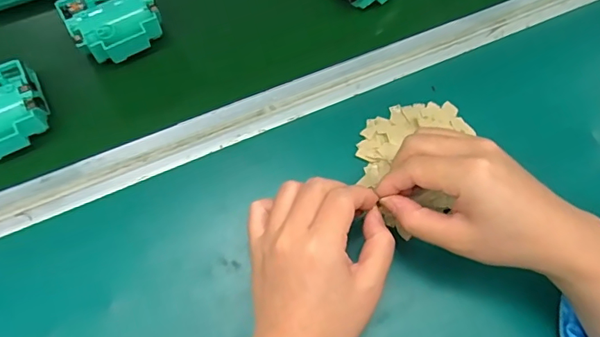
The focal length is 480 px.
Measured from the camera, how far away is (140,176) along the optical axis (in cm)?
39.2

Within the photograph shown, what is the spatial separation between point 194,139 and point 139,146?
0.04 m

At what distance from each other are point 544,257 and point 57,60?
43.2 cm

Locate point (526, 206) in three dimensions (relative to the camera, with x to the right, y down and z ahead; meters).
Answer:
(0.140, 0.023, 0.289)

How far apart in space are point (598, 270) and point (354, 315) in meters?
0.16

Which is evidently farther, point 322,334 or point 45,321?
point 45,321

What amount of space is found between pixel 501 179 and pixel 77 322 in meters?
0.31

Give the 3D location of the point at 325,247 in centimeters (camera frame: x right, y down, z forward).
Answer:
(1.6, 4.7, 28.8)

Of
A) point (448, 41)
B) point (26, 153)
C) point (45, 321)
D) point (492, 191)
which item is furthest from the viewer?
point (448, 41)

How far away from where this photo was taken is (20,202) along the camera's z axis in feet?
1.25

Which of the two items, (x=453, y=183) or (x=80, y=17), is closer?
(x=453, y=183)

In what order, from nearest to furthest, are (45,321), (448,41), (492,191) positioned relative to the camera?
(492,191) → (45,321) → (448,41)

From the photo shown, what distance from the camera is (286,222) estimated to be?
1.016 feet

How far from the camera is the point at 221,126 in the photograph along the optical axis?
40.5cm

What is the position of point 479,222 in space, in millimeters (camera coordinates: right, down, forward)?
(112, 33, 294)

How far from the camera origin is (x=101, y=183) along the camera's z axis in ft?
1.27

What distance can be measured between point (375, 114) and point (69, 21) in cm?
27.4

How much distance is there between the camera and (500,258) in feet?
0.98

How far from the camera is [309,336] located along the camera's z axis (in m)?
0.29

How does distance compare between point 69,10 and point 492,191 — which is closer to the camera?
point 492,191

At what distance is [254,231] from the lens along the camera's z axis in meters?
0.34

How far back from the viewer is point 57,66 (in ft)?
1.44
